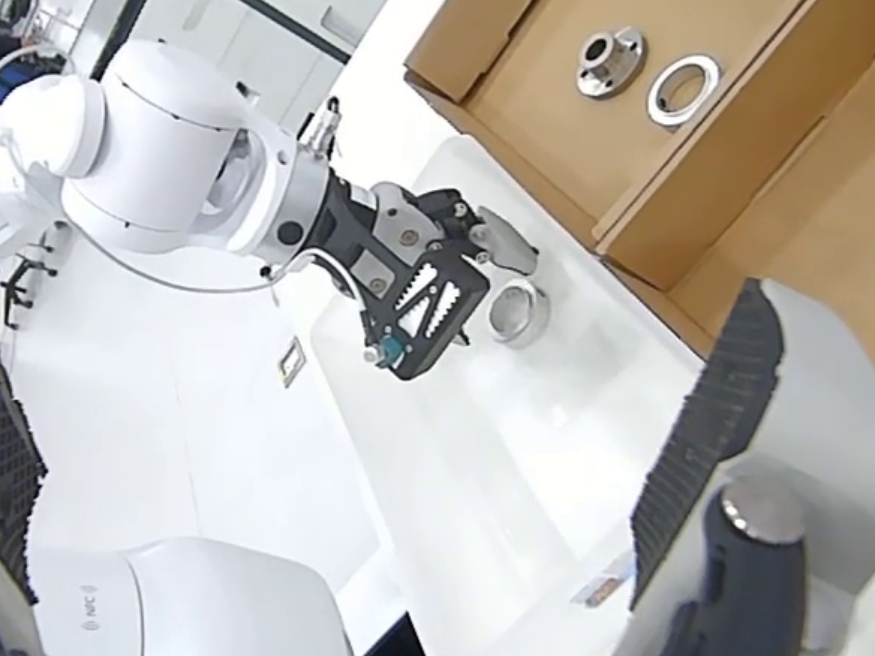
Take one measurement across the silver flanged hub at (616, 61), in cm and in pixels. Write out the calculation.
Actual size ~ 5.1 cm
Edge pixels: (577, 71), (647, 54)
Apparent size = sqrt((647 - 577)**2 + (71 - 54)**2) = 72 px
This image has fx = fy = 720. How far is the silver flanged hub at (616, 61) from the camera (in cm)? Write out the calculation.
Distance from the camera = focal length * actual size / apparent size = 720 * 5.1 / 72 = 51.0 cm
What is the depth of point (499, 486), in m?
0.498
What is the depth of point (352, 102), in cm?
85.4
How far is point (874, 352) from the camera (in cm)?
33.4
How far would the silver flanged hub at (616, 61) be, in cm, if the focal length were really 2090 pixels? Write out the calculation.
Distance from the camera = focal length * actual size / apparent size = 2090 * 5.1 / 72 = 148.0 cm
